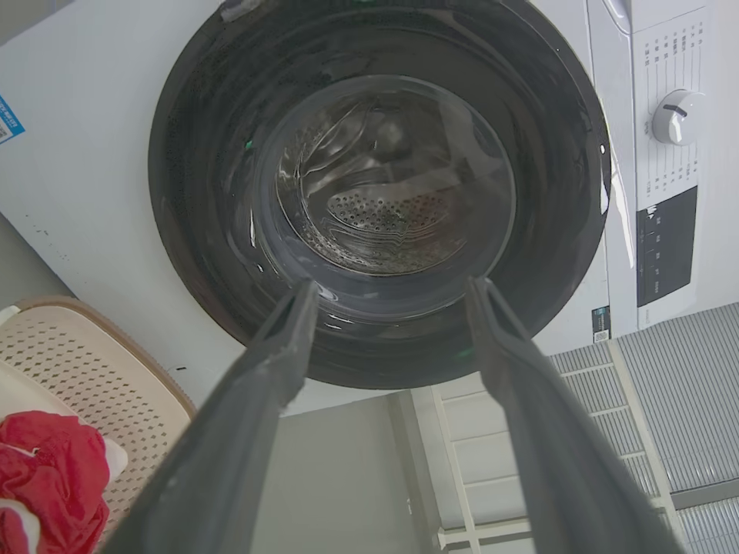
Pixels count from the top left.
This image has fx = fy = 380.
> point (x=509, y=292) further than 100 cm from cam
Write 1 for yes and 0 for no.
0
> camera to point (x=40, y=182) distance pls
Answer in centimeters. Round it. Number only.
46
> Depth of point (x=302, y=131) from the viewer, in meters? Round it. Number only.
0.42
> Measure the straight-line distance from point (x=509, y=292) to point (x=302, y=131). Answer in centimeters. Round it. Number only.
31
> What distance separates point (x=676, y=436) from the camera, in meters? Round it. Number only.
1.74
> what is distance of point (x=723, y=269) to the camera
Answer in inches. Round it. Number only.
20
